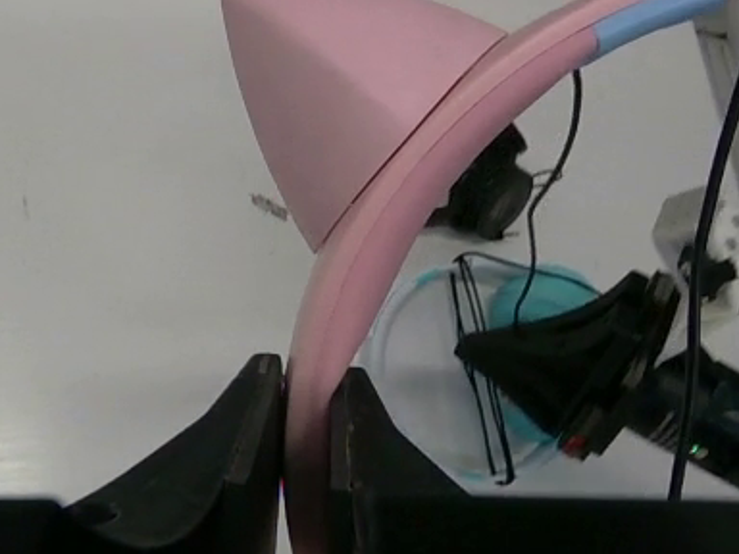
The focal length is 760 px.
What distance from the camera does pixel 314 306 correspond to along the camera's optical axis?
123 millimetres

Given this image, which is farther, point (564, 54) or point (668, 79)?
point (668, 79)

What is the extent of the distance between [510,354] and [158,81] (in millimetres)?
330

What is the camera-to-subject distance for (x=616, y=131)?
0.78 metres

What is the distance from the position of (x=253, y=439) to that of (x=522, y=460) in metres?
0.52

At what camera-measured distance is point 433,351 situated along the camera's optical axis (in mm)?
601

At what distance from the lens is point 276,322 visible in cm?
55.1

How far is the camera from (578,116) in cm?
74.4

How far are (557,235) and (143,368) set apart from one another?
15.53 inches

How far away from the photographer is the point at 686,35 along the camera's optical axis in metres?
0.88

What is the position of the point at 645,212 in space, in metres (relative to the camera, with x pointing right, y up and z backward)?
(0.275, 0.064, -0.765)

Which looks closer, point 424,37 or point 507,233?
point 424,37

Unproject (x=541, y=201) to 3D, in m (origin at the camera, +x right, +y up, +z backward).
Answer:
(0.158, 0.070, -0.705)

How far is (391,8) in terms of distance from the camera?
0.13m

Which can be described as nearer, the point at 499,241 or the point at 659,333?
the point at 659,333

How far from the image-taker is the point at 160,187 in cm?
53.9

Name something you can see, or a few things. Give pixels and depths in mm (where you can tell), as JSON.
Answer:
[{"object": "pink headband", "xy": [385, 220], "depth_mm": 118}, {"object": "cat ear", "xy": [326, 83], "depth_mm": 121}, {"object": "thin dark cable", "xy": [724, 131]}]

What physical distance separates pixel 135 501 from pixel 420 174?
6.4 cm
